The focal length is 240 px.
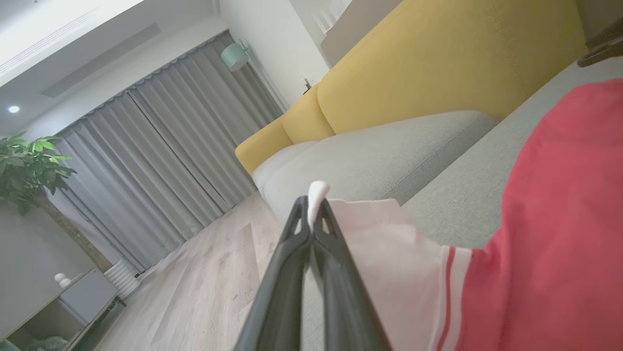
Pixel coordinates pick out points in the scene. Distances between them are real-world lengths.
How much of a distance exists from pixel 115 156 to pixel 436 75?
12.185 feet

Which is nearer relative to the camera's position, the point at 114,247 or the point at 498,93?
the point at 498,93

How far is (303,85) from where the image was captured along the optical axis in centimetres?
226.0

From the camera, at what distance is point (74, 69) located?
2489 millimetres

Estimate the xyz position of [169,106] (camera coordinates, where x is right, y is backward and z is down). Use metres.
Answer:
(-1.893, -3.110, -1.058)

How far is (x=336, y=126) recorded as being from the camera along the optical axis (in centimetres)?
146.0

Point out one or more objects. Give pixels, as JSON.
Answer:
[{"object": "garment", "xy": [560, 233]}]

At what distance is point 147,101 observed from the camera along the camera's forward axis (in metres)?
3.027

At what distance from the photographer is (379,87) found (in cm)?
90.3

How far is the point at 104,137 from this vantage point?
2.932m

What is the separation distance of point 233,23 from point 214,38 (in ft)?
1.555

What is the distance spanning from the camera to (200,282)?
64.28 inches

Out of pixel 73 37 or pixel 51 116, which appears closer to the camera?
pixel 73 37

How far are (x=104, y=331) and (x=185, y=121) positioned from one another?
2463mm

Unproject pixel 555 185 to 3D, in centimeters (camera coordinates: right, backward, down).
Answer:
(20.5, -19.1, -0.1)

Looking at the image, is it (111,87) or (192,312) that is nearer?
(192,312)

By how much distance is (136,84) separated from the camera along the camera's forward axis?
2953 mm

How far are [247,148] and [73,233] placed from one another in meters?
2.009
